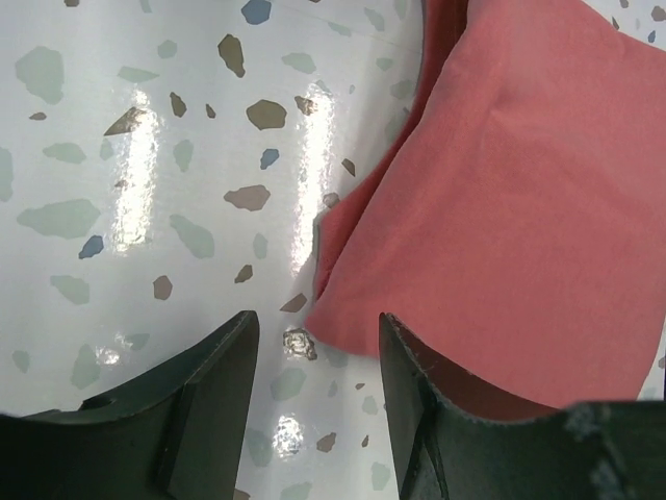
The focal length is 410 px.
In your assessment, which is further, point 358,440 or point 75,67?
point 358,440

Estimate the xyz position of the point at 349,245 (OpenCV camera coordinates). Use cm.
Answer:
(0.4, -0.4, 18.3)

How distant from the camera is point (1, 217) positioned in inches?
5.99

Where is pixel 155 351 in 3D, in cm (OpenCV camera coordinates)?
(-7.9, 4.2, 17.2)

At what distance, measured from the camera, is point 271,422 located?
19.1 cm

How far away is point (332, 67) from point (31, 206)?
5.82 inches

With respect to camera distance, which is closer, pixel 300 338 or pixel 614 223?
pixel 300 338

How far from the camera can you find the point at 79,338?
16.1 centimetres

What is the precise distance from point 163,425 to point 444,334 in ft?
0.521

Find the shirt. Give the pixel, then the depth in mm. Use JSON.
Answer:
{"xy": [520, 208], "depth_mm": 212}

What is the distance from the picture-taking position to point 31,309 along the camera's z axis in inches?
6.12

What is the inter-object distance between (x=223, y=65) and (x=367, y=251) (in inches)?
4.25

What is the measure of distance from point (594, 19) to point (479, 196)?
152 millimetres

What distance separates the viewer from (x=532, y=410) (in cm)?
6.5

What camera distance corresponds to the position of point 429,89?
223mm

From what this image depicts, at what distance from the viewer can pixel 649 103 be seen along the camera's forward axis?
25.8 cm

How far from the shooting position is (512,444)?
45 mm

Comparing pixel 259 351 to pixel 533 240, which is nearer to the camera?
pixel 259 351
